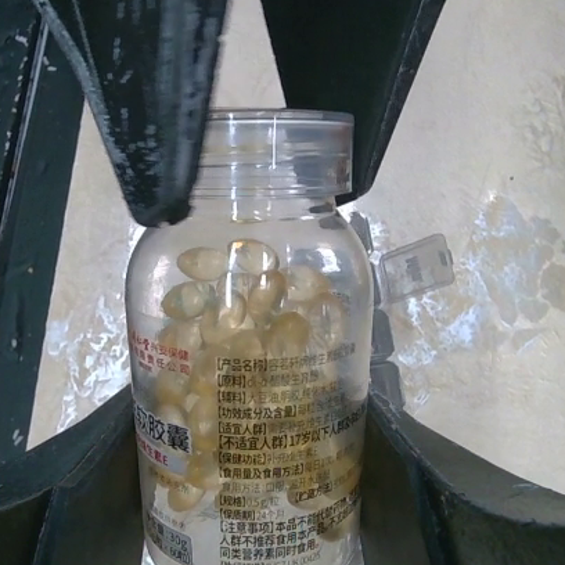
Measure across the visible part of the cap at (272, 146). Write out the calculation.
Actual size ≈ 1.4 cm
Endpoints: (272, 110), (272, 197)
Apparent size = 197 − 110 = 87 px
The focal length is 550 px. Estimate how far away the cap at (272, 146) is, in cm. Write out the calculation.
Distance from the camera = focal length × actual size ÷ apparent size = 550 × 1.4 ÷ 87 = 8.9 cm
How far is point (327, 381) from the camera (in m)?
0.10
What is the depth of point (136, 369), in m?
0.11
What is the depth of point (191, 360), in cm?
9.5
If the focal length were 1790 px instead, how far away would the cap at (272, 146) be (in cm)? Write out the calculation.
Distance from the camera = focal length × actual size ÷ apparent size = 1790 × 1.4 ÷ 87 = 28.8 cm
